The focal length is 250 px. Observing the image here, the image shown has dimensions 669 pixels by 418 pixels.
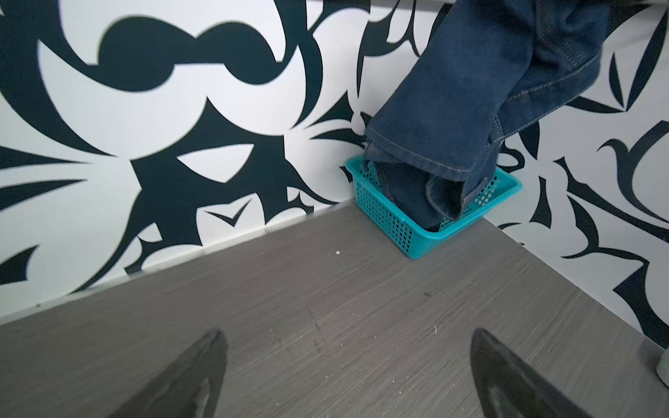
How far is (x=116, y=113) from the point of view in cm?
33.4

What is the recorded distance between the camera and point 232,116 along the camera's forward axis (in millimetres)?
409

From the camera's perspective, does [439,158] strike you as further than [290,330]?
No

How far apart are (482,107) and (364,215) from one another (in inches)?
13.95

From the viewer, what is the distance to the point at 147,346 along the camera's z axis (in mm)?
359

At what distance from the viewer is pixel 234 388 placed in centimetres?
33.1

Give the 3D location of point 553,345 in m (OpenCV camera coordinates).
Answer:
(0.358, 0.208, 0.405)

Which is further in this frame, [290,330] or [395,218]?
[395,218]

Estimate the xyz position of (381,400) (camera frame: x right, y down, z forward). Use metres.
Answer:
(0.062, 0.233, 0.334)

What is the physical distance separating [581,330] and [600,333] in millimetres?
34

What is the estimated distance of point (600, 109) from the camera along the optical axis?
44.4cm

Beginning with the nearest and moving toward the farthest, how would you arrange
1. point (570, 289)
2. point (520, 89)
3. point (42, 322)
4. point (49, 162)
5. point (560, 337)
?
point (520, 89) → point (49, 162) → point (42, 322) → point (560, 337) → point (570, 289)

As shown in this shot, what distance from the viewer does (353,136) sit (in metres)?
0.57

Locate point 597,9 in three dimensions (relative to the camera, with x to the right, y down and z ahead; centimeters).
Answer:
(23.7, -16.8, 21.3)

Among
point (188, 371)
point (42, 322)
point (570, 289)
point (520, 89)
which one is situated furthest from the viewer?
point (570, 289)

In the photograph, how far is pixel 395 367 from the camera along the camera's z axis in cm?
36.3

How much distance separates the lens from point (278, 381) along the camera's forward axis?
1.116 ft

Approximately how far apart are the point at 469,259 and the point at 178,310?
0.54 metres

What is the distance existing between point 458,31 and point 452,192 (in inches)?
7.66

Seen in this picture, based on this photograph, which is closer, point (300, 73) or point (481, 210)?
point (300, 73)

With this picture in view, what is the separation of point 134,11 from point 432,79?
1.156ft

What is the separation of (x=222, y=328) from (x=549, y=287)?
0.60 metres

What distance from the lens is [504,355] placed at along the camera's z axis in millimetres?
76
